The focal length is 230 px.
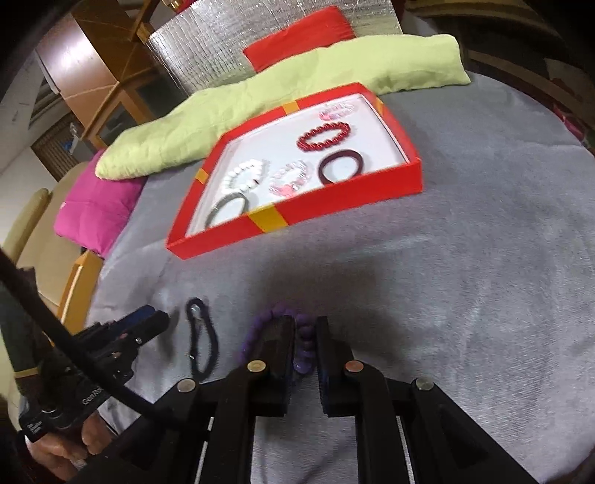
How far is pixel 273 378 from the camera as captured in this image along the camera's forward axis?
76 millimetres

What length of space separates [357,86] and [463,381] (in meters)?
0.394

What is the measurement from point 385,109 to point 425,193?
4.55 inches

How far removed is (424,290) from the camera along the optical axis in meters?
0.121

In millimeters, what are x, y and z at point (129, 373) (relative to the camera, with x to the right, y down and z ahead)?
(-116, 75, 107)

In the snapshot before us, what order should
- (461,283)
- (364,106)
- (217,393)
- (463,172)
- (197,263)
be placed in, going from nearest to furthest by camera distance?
(217,393) → (461,283) → (463,172) → (197,263) → (364,106)

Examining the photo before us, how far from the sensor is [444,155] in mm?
173

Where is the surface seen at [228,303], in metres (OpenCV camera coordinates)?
(-0.059, 0.033, 0.176)

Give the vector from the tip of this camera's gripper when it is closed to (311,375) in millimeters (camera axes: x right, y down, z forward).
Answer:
(5, 29, -7)

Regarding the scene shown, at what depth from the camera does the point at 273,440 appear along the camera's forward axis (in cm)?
10.7

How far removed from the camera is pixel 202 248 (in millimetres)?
224

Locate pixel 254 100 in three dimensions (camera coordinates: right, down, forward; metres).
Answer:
(-0.085, -0.294, 0.335)

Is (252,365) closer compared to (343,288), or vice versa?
(252,365)

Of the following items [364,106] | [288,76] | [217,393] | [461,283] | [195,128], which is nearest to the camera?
[217,393]

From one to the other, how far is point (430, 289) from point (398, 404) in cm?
7.8

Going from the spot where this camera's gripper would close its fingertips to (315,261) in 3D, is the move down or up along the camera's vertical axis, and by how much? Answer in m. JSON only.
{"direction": "up", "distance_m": 0.037}

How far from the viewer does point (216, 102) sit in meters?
0.352

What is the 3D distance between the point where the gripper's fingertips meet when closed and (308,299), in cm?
2.4

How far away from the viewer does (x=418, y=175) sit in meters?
0.143

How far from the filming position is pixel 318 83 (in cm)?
31.0

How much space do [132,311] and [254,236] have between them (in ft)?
0.676

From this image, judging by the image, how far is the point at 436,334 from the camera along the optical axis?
0.105 meters

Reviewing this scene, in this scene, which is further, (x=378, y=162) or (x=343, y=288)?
(x=378, y=162)

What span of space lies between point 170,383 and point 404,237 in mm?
225

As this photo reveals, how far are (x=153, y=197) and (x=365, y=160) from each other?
1.553 feet

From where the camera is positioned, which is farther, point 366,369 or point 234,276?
point 234,276

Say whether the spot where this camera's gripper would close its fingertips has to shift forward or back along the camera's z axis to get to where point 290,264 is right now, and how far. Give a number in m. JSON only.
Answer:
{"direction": "forward", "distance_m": 0.042}
